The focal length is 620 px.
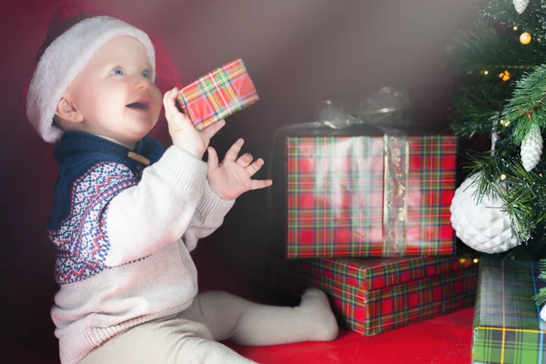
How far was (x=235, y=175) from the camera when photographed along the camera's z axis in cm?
117

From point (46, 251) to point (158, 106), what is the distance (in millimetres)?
385

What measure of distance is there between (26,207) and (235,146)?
0.43 meters

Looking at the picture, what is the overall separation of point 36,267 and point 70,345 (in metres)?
0.26

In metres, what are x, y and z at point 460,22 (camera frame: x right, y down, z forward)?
(0.49, -0.41, 1.62)

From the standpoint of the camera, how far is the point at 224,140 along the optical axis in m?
1.57

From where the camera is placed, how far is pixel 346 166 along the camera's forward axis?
133cm

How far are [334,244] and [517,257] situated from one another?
1.40ft

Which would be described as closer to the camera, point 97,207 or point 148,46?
point 97,207

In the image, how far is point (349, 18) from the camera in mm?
1647

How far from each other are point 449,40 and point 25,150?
1079mm

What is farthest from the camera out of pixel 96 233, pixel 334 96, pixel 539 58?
pixel 334 96

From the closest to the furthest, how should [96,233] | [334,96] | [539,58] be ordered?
[96,233] → [539,58] → [334,96]

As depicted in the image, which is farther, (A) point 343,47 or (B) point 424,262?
(A) point 343,47

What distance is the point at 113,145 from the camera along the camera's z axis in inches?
43.4

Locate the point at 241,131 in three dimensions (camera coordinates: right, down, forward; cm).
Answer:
(-8, -13, 161)

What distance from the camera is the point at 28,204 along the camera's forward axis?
123 centimetres

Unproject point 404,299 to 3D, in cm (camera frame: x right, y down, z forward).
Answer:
(29, 26, 136)

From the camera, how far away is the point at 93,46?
108cm

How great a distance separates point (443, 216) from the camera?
4.50 ft

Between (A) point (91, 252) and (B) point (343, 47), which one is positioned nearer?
(A) point (91, 252)

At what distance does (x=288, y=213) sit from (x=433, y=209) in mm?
320

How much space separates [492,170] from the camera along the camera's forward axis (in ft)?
3.86
